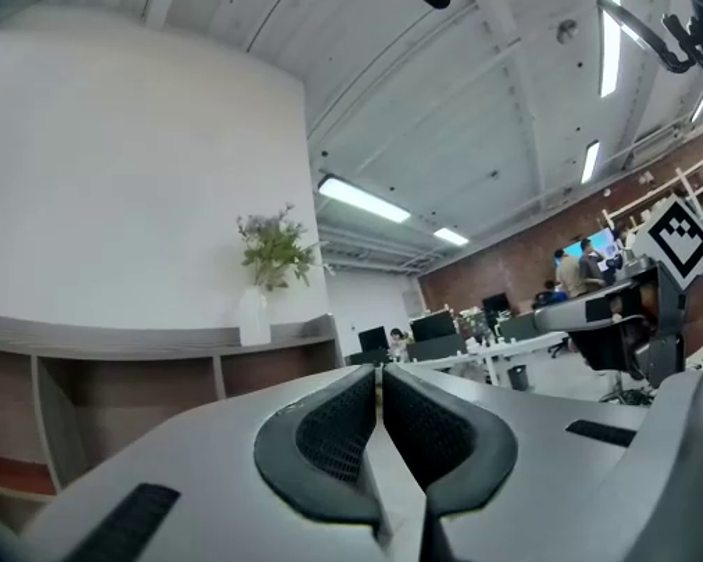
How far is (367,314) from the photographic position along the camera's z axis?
4355 mm

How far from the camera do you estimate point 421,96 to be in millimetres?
1283

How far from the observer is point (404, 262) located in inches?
176.51

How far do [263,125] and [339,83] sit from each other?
907 mm

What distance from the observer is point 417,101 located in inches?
52.53

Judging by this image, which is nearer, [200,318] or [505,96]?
[200,318]

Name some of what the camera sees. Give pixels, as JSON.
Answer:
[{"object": "shelf", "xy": [132, 375]}]

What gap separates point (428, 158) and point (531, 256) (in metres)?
3.360

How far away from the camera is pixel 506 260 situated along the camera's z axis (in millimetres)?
3786

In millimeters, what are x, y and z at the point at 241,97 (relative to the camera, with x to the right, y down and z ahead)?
(-556, -849, 725)

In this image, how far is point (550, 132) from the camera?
1.479 metres

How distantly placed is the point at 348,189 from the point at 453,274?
152.72 inches

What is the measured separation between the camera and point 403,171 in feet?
6.888

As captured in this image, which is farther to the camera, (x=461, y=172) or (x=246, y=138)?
(x=461, y=172)

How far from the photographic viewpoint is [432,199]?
8.653 ft

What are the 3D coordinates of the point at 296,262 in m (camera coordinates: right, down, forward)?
(-0.143, -0.046, 0.537)

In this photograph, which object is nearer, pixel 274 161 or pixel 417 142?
pixel 274 161

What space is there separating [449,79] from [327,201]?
1.784 metres
